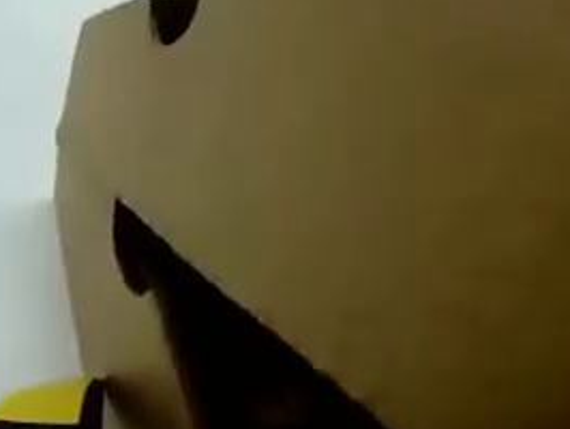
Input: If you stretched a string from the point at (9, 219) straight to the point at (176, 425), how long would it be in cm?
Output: 12.9 centimetres
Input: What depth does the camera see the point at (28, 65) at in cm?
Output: 21.9 centimetres
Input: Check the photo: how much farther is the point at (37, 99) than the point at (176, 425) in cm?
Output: 12.4 centimetres
